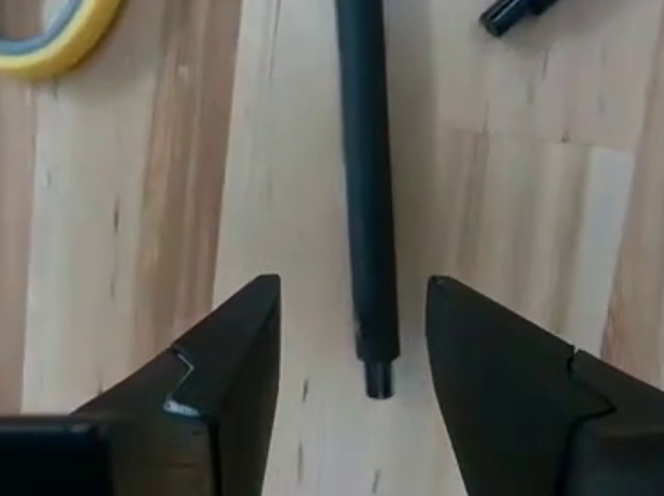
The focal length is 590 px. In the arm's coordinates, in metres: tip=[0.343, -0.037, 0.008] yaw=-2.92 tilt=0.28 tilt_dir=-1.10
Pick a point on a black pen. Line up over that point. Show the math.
Black pen: at (358, 110)
Spot straight below the gripper: (364, 288)
Offset right in the picture ≈ -0.001 m
Offset up in the picture ≈ 0.038 m
Picture right, in the arm's axes = (cos(yaw), sin(yaw)) = (cos(-2.92), sin(-2.92)) = (-0.976, -0.220)
Picture up, in the arm's axes = (-sin(yaw), cos(yaw)) = (0.220, -0.976)
Move = offset right × picture right + offset up × picture up = -0.001 × (-0.976, -0.220) + 0.038 × (0.220, -0.976) = (0.009, -0.037) m
New position = tip + move = (0.343, -0.037) + (0.009, -0.037) = (0.352, -0.074) m
Length of the move = √(0.009² + (-0.037)²) = 0.038 m
Lined up before moving (within 0.02 m)? 0.038 ≥ 0.02, so no
